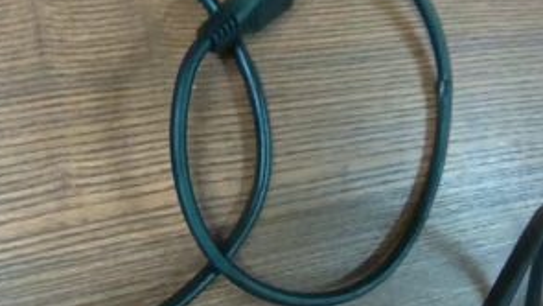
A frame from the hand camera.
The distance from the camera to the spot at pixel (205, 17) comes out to 0.216 metres.
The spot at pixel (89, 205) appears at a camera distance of 0.196 metres.
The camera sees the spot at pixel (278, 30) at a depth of 0.228 metres.
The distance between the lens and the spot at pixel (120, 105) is 0.203 metres.
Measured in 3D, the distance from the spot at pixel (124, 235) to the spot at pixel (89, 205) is 0.015 metres.
